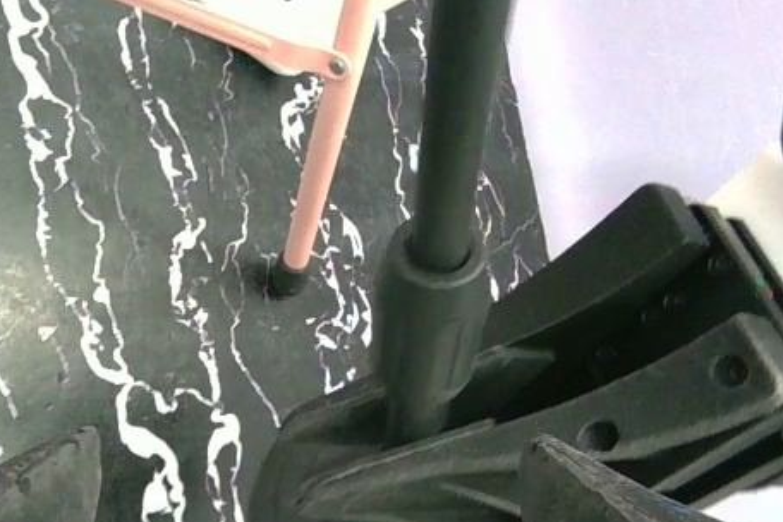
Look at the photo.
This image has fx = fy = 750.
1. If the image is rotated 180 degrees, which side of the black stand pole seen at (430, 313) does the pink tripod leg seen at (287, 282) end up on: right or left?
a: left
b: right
b
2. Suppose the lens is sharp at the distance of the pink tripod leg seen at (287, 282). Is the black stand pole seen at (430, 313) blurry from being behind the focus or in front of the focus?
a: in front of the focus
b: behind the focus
a
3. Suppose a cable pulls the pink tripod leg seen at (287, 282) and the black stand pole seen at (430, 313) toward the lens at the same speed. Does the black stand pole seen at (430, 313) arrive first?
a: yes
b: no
a
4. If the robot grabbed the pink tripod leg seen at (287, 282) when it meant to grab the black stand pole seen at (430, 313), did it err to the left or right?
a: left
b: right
a
